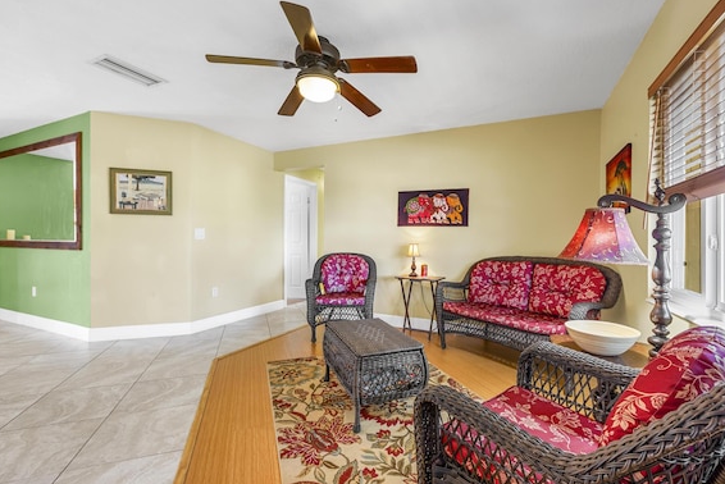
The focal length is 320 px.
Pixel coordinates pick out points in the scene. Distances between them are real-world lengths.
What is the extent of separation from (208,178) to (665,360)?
4.31 meters

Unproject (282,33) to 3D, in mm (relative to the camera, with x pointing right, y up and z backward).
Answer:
(-502, 1323, -2105)

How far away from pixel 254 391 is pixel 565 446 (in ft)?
6.78

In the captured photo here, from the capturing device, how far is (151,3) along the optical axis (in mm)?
1889

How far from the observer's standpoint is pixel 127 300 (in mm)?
3666

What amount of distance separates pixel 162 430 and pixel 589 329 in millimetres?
2426

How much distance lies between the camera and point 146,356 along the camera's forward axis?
3.11 metres

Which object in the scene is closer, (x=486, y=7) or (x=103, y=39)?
(x=486, y=7)

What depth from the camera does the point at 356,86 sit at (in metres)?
2.79

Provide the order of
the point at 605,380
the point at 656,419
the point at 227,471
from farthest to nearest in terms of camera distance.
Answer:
the point at 227,471
the point at 605,380
the point at 656,419

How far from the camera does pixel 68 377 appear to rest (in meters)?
2.69

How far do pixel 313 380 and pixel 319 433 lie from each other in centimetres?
69

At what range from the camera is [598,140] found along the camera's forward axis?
3129mm

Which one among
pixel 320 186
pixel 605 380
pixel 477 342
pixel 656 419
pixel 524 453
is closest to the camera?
pixel 656 419

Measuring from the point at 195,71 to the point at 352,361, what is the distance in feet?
8.18

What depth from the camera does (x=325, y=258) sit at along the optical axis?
157 inches

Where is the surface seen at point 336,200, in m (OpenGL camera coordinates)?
(-0.35, 0.58, -4.54)

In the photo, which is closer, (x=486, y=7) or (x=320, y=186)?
(x=486, y=7)

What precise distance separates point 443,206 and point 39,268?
495cm

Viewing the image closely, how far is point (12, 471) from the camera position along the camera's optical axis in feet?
5.38

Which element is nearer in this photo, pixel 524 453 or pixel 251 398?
pixel 524 453

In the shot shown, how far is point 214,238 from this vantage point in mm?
4137

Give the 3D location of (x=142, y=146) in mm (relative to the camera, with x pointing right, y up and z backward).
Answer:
(-2404, 1050, -3711)
